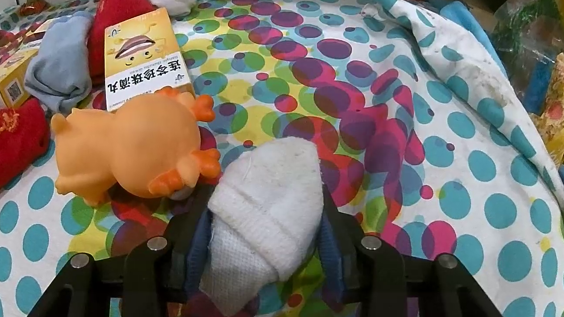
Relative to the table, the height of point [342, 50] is 0.000 m.
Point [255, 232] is 0.030 m above the table.
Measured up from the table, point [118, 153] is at 0.038 m.
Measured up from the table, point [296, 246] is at 0.026 m.
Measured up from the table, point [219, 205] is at 0.031 m.
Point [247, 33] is 0.000 m above the table.
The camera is 0.121 m above the table.
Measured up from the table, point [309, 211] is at 0.031 m.
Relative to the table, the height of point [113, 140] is 0.041 m.
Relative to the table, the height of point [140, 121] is 0.043 m.
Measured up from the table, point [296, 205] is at 0.032 m.
